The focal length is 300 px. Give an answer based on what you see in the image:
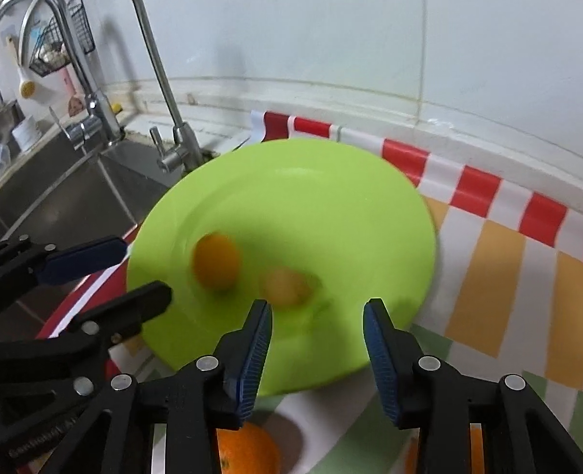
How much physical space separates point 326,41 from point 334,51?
0.011 meters

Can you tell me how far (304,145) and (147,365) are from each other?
220 millimetres

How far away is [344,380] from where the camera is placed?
0.478 feet

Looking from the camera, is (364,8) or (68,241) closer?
(364,8)

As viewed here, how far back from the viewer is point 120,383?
0.067 meters

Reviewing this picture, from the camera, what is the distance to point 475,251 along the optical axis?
7.14 inches

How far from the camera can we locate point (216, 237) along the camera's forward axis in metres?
0.191

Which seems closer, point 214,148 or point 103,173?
point 214,148

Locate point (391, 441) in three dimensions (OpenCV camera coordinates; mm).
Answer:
(48, 104, 118)

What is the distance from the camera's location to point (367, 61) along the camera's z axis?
21.5 centimetres

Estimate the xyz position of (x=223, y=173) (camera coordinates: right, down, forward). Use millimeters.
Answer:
(-62, -57, 259)

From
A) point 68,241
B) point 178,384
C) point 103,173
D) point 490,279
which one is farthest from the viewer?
point 103,173

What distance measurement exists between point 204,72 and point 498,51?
34.1cm

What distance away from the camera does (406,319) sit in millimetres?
143

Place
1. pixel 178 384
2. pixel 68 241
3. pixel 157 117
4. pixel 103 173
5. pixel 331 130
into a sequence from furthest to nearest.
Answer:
pixel 157 117
pixel 103 173
pixel 68 241
pixel 331 130
pixel 178 384

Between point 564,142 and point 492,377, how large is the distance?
7.23 inches

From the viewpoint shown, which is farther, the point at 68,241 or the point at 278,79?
the point at 68,241

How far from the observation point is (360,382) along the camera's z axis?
14.3 centimetres

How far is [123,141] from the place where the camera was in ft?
1.459

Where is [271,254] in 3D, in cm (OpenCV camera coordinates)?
(-1.4, 1.2, 20.5)

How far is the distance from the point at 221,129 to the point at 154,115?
19.0 cm

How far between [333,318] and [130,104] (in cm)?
57.1

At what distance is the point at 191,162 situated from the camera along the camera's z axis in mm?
309
